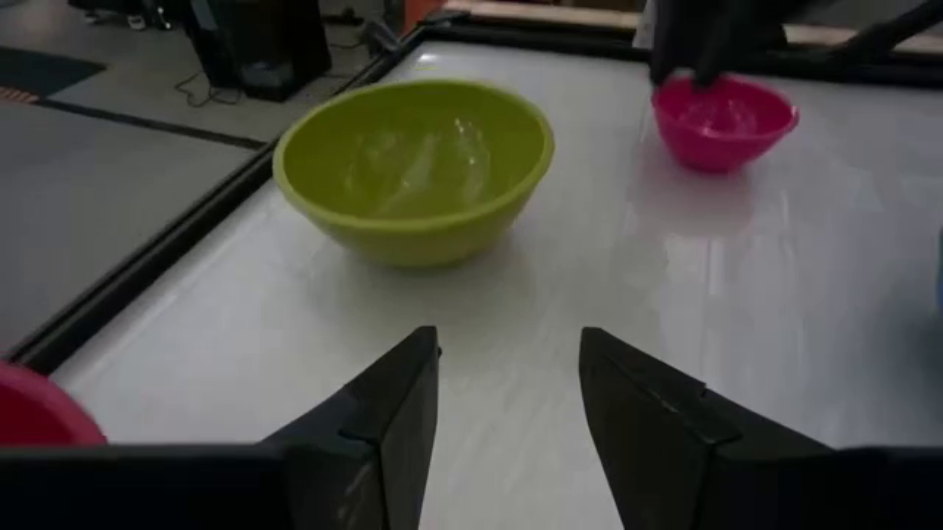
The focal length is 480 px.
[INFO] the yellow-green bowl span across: 17.5 centimetres
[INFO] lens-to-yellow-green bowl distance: 38.6 centimetres
